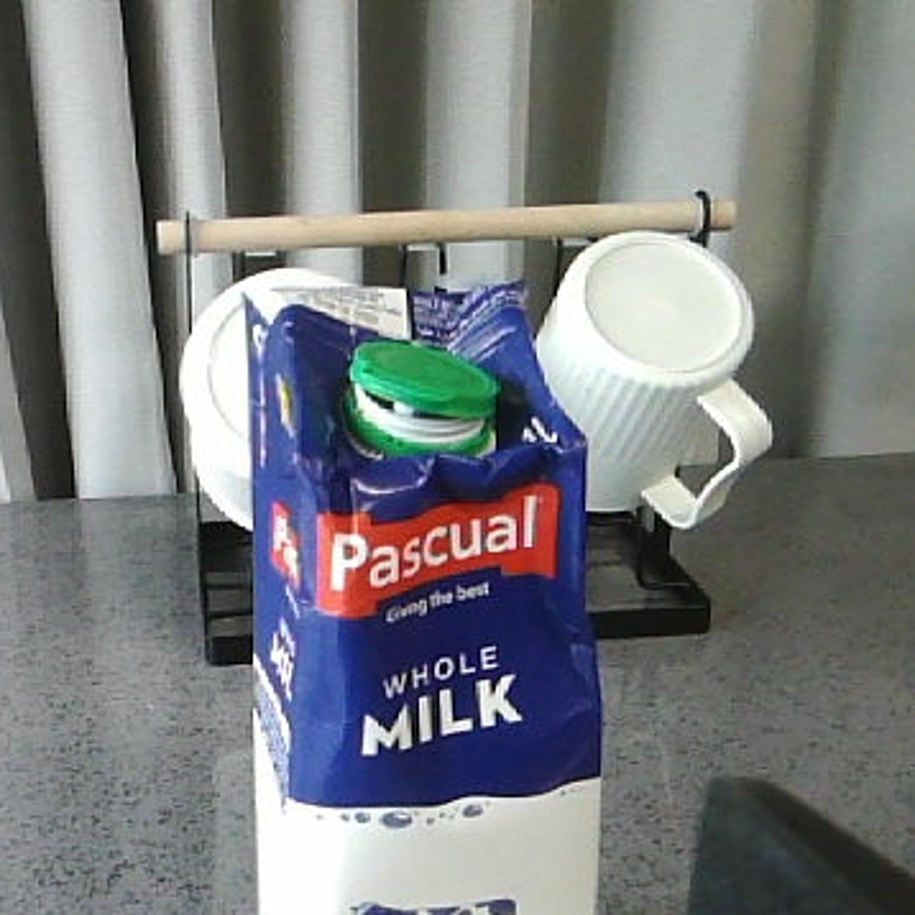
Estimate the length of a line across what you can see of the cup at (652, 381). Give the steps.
Actual span ~ 12.5 cm
Endpoints: (628, 233), (676, 528)
Span in the image = sqrt((676 - 628)**2 + (528 - 233)**2) = 299 px
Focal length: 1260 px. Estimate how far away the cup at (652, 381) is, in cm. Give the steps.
Distance = focal length * actual span / span in the image = 1260 * 12.5 / 299 = 52.7 cm
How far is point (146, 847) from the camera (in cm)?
42.4
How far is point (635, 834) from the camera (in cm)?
42.7
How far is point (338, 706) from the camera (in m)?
0.246
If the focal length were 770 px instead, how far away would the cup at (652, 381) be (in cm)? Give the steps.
Distance = focal length * actual span / span in the image = 770 * 12.5 / 299 = 32.2 cm
